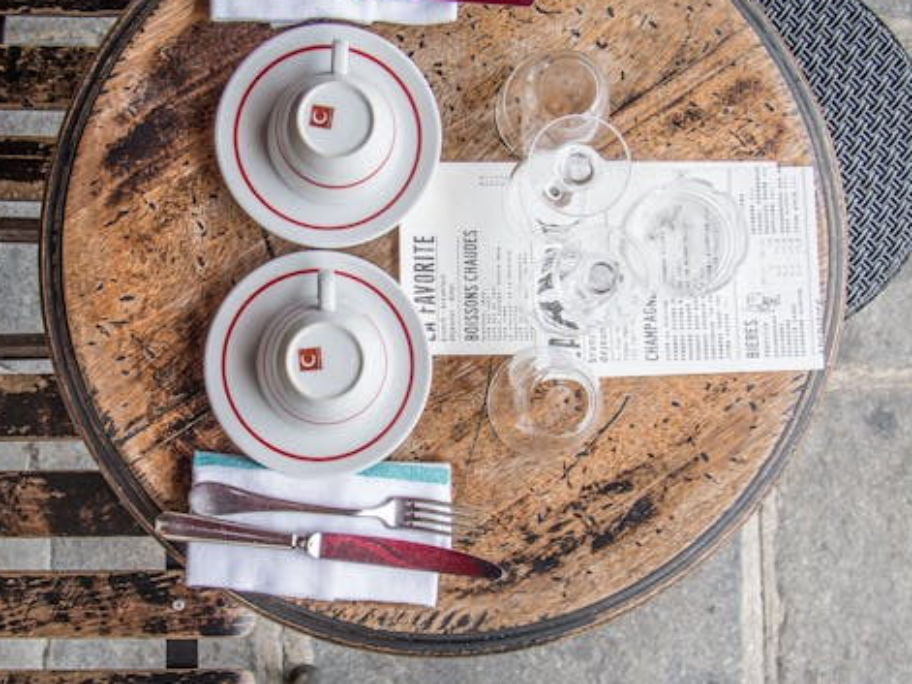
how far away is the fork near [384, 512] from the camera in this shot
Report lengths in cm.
112.0cm
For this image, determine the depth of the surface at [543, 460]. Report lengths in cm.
116.1cm
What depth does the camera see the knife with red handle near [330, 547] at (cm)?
111.4cm
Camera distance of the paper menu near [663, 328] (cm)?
116.2cm
